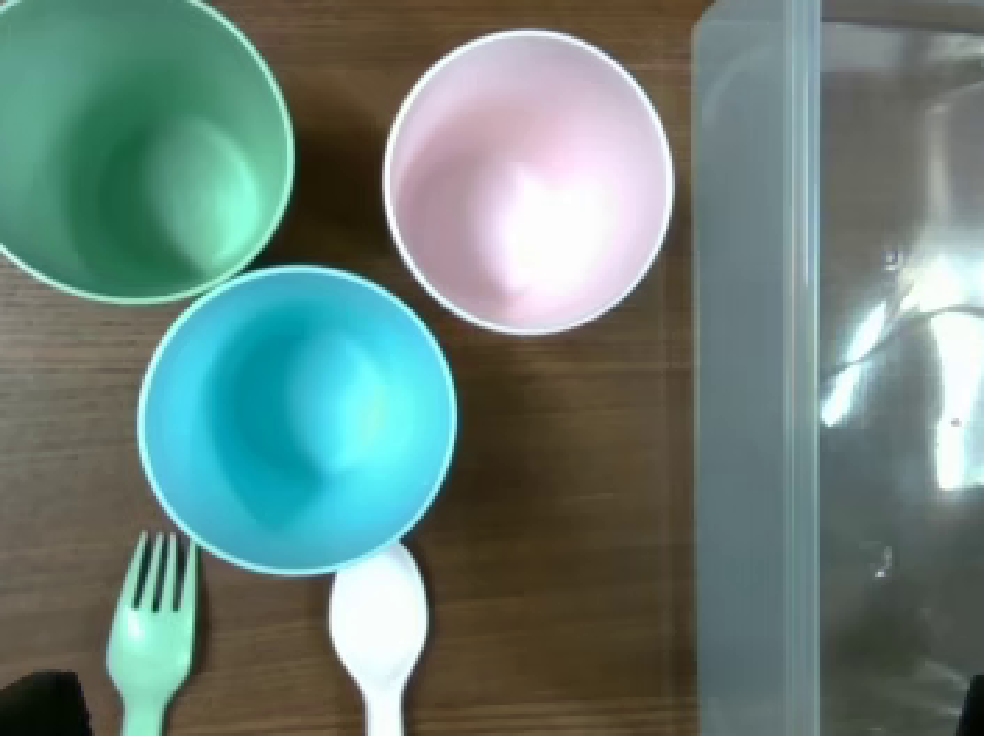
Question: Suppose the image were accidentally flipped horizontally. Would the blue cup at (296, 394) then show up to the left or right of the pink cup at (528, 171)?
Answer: right

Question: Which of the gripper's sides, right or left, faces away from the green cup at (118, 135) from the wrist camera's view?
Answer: right

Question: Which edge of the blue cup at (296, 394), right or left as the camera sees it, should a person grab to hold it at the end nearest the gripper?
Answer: right

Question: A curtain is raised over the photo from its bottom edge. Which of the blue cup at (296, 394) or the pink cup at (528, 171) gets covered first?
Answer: the blue cup

